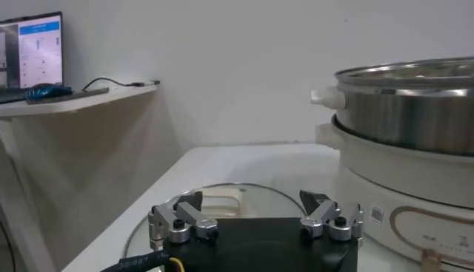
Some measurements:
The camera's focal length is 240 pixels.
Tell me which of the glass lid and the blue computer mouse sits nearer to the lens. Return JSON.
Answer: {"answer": "glass lid"}
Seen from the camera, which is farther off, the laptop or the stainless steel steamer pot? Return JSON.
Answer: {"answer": "laptop"}
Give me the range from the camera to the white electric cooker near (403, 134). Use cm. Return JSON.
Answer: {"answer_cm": 25.1}
